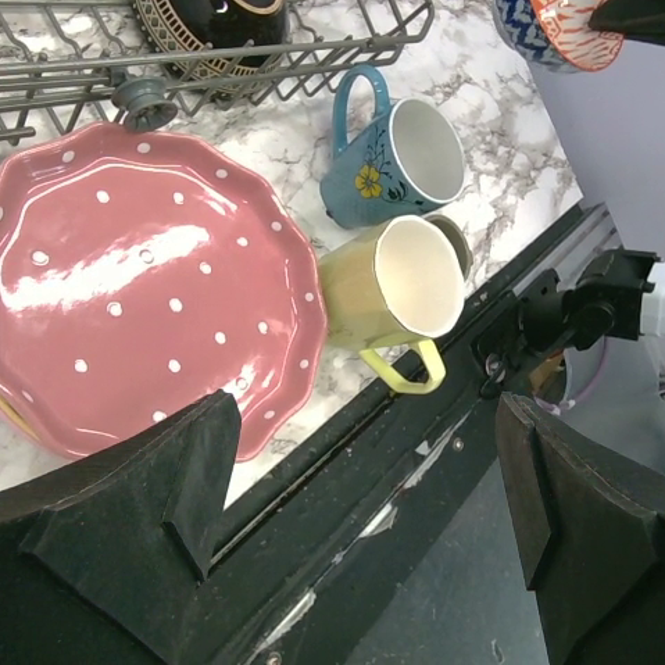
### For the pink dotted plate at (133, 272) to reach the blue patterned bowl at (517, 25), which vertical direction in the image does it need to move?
up

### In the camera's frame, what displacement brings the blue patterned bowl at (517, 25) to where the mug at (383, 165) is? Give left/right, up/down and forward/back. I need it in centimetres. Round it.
9 centimeters to the left; 8 centimeters down; 4 centimeters forward

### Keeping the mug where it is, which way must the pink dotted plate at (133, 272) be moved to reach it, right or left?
right

